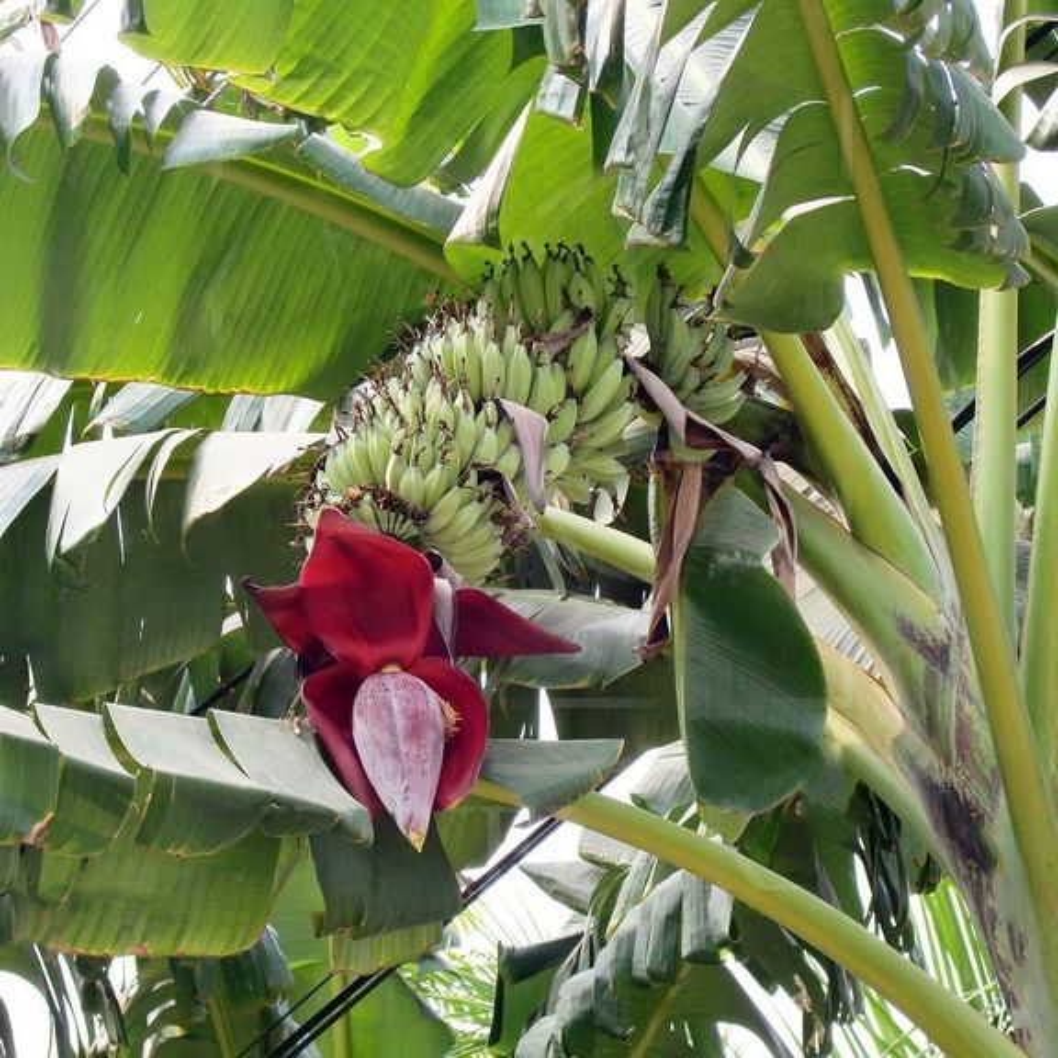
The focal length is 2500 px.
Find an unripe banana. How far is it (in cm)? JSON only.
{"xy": [533, 292], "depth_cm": 318.6}
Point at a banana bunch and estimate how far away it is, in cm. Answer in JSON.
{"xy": [463, 423], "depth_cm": 288.1}
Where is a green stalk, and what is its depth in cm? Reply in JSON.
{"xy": [831, 434], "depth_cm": 329.3}
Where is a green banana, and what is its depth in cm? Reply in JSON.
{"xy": [605, 392], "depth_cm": 306.3}
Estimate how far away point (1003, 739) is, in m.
3.091
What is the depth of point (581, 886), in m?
4.533
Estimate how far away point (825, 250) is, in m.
3.212
